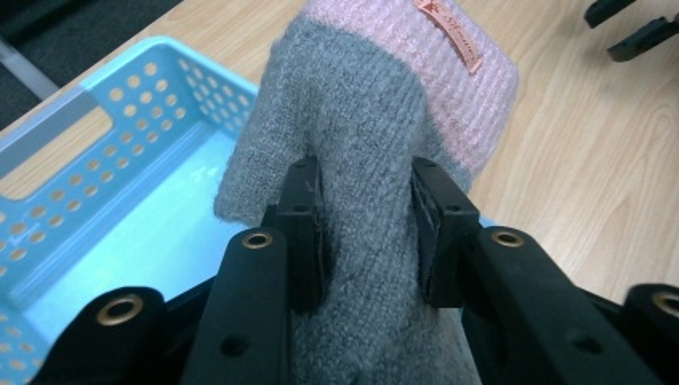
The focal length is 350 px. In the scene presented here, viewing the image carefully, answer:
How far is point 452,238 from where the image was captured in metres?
0.075

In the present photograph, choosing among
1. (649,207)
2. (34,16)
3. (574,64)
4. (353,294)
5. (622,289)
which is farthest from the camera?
(34,16)

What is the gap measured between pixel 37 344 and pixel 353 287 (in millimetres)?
260

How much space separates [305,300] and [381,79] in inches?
2.22

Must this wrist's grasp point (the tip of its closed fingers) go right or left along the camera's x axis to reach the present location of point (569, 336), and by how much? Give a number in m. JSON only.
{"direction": "right", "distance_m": 0.029}

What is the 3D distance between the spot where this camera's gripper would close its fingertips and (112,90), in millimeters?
219

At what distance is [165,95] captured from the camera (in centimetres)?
27.3

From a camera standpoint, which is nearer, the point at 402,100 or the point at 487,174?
the point at 402,100

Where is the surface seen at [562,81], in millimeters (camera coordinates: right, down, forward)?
(215, -108, 332)

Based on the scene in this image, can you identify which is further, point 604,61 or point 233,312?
point 604,61

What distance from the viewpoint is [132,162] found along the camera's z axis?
277mm

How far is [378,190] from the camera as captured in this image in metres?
0.081

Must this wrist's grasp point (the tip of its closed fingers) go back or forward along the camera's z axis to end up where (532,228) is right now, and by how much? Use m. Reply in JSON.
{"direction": "forward", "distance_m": 0.156}

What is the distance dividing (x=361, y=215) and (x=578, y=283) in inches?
9.46

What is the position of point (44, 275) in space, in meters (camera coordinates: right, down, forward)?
(-0.216, 0.060, 0.252)

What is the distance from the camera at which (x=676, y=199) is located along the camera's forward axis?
272mm

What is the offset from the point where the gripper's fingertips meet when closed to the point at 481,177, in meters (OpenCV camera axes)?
(0.111, -0.008, 0.177)

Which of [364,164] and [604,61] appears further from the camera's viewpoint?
[604,61]

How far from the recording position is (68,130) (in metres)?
0.315

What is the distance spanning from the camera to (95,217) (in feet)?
0.889

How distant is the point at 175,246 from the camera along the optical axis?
263mm

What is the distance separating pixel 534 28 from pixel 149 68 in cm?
37.4

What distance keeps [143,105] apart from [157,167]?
55 mm

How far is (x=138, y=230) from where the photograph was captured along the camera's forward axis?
10.60 inches

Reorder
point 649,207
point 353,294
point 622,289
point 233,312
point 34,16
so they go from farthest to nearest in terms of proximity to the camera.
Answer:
point 34,16
point 649,207
point 622,289
point 353,294
point 233,312

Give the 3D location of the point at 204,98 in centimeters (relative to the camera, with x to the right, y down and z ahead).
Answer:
(-10.8, -7.5, 27.7)
